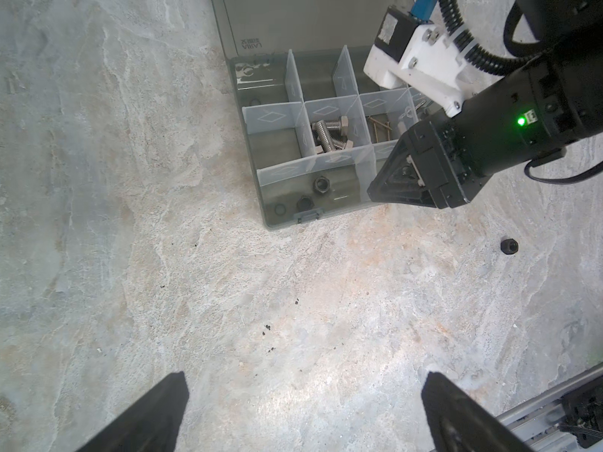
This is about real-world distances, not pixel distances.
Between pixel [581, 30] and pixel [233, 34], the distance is 353mm.
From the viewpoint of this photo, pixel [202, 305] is 306mm away.
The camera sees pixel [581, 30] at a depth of 127mm.
